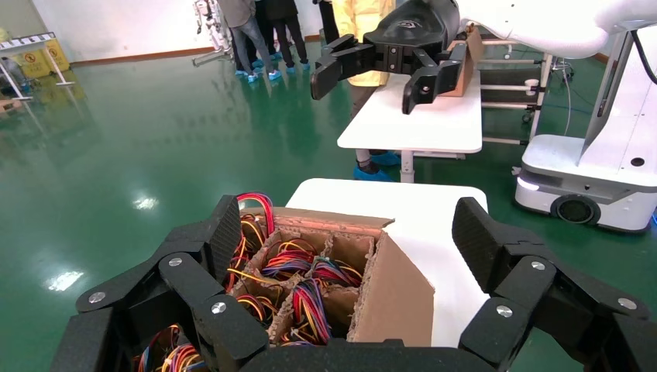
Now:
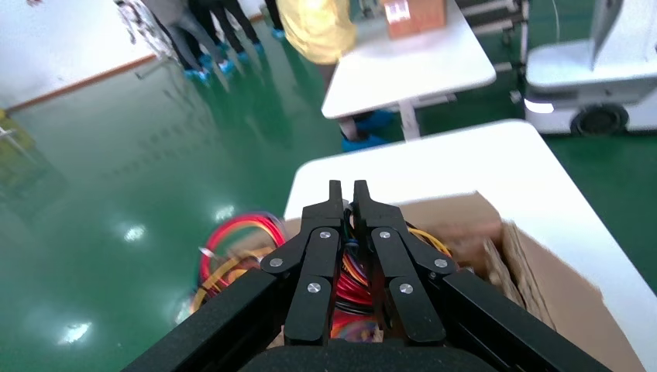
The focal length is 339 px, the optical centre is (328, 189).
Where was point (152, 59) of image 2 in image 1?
[210, 50]
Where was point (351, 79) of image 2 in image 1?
[368, 120]
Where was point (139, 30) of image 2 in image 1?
[207, 24]
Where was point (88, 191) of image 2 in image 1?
[123, 153]
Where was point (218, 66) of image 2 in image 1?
[267, 73]
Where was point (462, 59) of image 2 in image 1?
[460, 128]
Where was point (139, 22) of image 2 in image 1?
[209, 17]
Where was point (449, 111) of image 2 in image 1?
[454, 168]
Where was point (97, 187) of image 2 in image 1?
[131, 152]
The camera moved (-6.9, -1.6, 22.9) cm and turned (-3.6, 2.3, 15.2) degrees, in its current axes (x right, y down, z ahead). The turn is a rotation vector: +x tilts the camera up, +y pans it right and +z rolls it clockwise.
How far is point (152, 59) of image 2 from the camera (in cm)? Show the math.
Same point in image 1: (210, 50)
Lens distortion: small
With the camera's turn undone = (210, 50) rotated by (3.6, -2.3, -15.2) degrees = (155, 62)
Parallax in x = 155 - 152 = 3 px, too small to triangulate
Estimated depth ≈ 636.8 cm
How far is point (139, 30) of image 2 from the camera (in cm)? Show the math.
Same point in image 1: (207, 24)
Lens distortion: small
With the camera's turn undone = (207, 24) rotated by (3.6, -2.3, -15.2) degrees = (143, 36)
Parallax in y = 36 - 30 = 6 px, too small to triangulate
Estimated depth ≈ 593.4 cm
